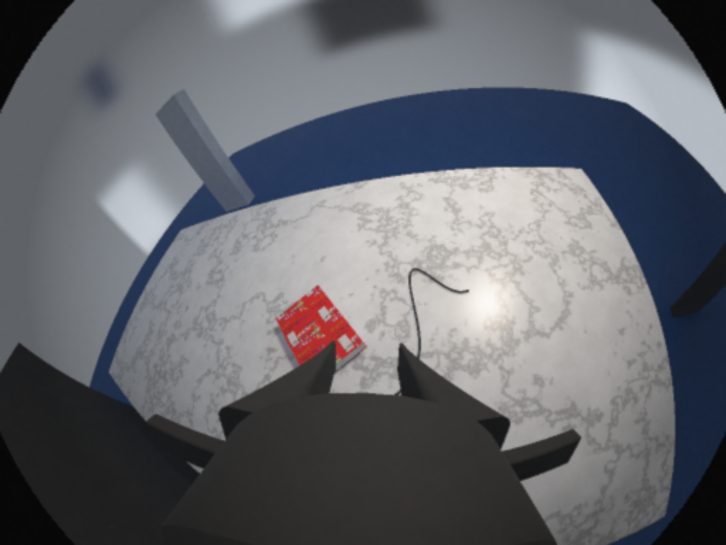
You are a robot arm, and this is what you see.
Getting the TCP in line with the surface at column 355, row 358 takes 0.02 meters to the left and 0.12 meters down.
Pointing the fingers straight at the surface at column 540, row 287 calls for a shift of 0.32 meters to the right and 0.00 meters up.
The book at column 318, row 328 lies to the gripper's left.
